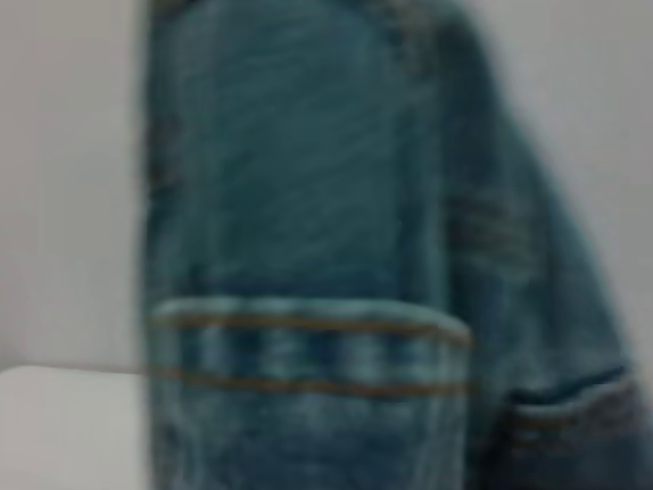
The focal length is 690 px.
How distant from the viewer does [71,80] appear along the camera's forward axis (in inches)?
20.99

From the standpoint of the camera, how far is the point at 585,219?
35.5 centimetres

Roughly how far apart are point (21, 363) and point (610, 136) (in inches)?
22.52

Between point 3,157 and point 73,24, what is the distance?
0.482 feet

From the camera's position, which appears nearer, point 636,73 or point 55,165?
point 636,73

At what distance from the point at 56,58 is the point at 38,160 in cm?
9.1

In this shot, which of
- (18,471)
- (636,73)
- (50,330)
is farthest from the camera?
(50,330)

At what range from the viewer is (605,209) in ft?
1.15

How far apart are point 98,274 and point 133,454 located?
0.595ft

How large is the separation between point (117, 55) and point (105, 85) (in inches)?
1.07

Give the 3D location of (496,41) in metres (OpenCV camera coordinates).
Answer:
(0.087, -0.105, 0.354)

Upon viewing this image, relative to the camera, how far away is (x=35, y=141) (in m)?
0.57

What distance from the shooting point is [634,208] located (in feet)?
1.12

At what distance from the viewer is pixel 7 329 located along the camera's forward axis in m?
0.67

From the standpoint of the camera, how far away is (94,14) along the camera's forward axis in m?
0.50

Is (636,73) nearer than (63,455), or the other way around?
(636,73)

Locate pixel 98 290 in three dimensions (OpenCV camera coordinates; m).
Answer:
(-0.196, 0.039, 0.598)

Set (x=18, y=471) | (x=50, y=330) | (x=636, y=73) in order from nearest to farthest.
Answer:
1. (x=636, y=73)
2. (x=18, y=471)
3. (x=50, y=330)

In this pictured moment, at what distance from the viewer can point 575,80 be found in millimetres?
340

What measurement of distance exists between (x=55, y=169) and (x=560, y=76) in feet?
1.34

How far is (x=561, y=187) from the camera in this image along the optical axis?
0.36 m

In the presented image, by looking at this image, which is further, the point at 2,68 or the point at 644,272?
the point at 2,68

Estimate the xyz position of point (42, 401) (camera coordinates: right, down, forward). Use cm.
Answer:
(-23.8, 13.2, 58.9)
